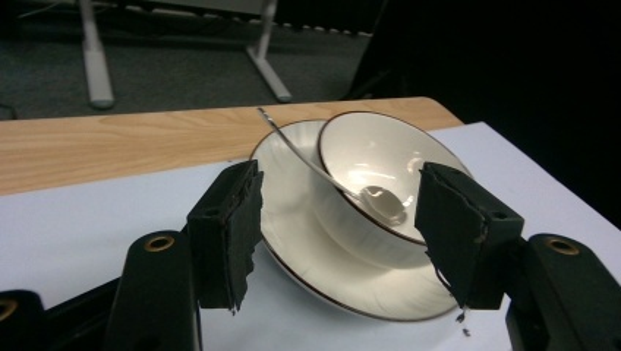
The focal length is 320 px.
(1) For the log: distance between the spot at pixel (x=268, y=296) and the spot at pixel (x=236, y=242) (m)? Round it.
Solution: 0.13 meters
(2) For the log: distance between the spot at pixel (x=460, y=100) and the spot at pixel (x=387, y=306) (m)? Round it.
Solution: 1.19 meters
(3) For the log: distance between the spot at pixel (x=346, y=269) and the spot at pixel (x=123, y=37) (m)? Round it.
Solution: 1.81 meters
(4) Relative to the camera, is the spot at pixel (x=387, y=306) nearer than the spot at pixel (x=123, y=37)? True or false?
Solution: True
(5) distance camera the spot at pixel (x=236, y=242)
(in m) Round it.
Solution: 0.08 meters
